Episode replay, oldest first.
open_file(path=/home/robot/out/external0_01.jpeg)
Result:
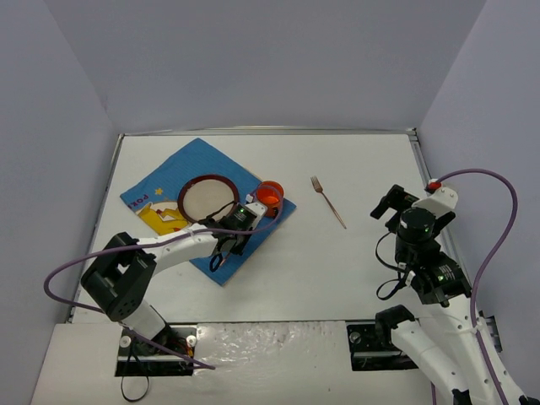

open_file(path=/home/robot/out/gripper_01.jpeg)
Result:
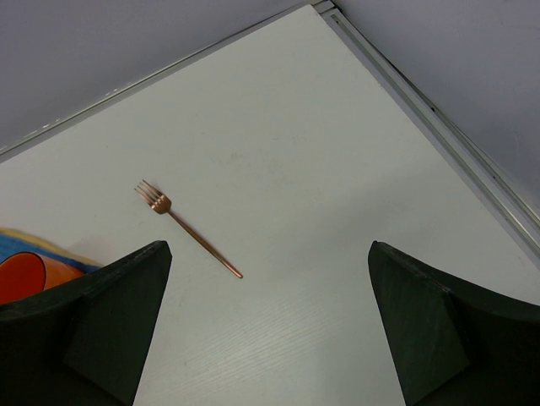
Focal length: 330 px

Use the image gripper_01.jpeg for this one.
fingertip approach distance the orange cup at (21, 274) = 123 millimetres
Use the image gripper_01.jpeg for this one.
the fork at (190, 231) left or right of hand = left
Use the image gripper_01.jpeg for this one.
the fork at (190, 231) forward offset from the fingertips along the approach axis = 188 millimetres
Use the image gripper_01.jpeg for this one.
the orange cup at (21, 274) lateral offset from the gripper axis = 317 millimetres to the left
